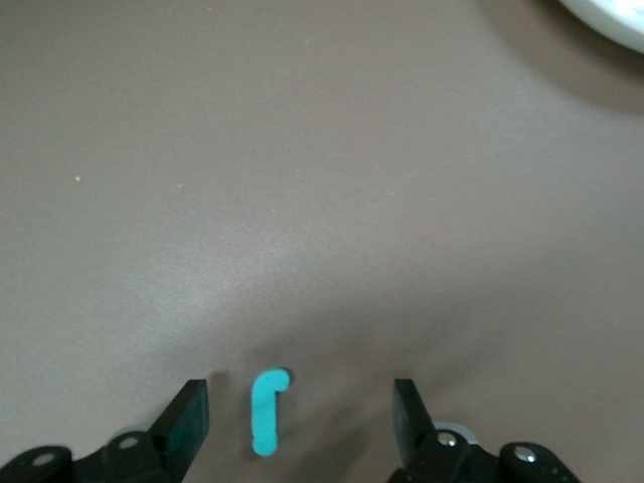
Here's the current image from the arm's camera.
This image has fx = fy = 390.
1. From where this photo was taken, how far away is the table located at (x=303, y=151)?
183 millimeters
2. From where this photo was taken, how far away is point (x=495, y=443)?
171 millimeters
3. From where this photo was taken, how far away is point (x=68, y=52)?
180 millimeters
